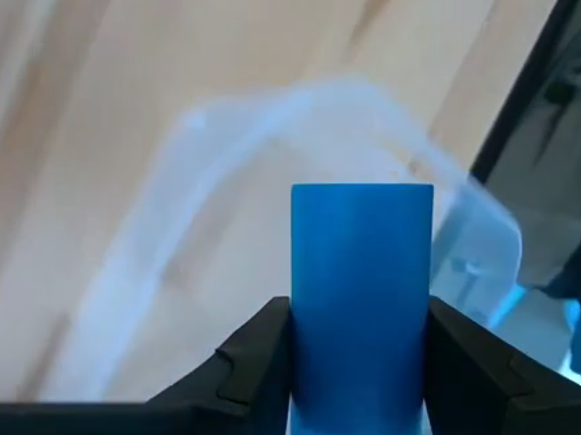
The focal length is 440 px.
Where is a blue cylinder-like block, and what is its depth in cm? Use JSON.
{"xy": [360, 222], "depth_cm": 8.4}
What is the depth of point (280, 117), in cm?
20.0
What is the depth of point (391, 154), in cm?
24.9
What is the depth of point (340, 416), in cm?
8.9
